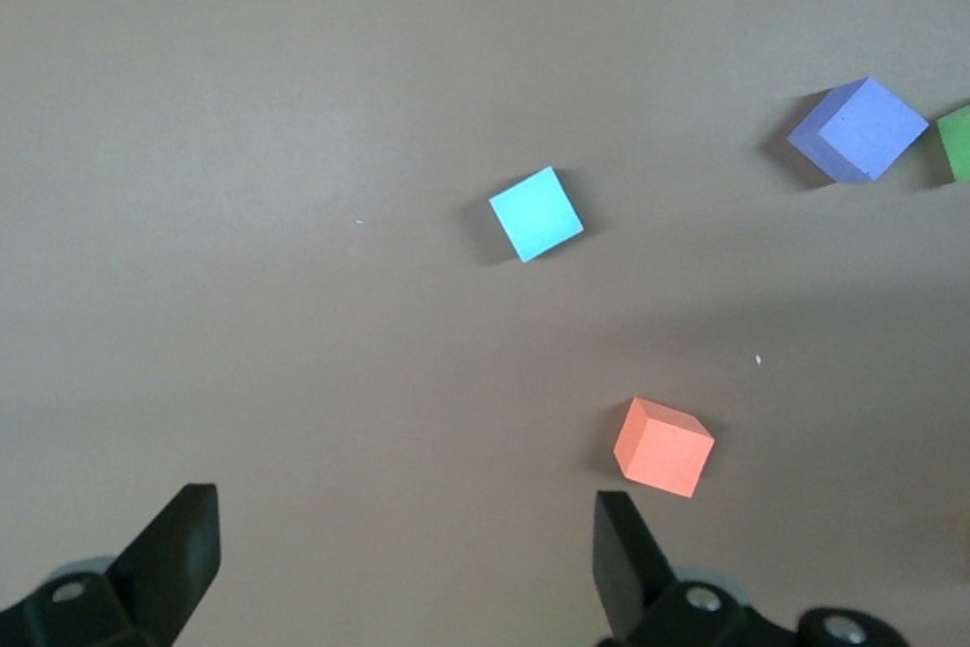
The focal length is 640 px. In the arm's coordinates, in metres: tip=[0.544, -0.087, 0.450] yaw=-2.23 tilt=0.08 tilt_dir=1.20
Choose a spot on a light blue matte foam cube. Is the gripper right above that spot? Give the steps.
Light blue matte foam cube: pixel (535, 212)
Spot straight below the gripper: (474, 293)
Offset right in the picture ≈ 0.055 m
Offset up in the picture ≈ 0.076 m
Picture right, in the arm's axes = (cos(yaw), sin(yaw)) = (cos(-2.23), sin(-2.23)) = (-0.612, -0.790)
Picture up, in the arm's axes = (-sin(yaw), cos(yaw)) = (0.790, -0.612)
Move = offset right × picture right + offset up × picture up = 0.055 × (-0.612, -0.790) + 0.076 × (0.790, -0.612) = (0.026, -0.090) m
New position = tip + move = (0.544, -0.087) + (0.026, -0.090) = (0.570, -0.177) m
Length of the move = √(0.026² + (-0.090)²) = 0.094 m
Lined up (within 0.02 m)? 0.094 ≥ 0.02, so no
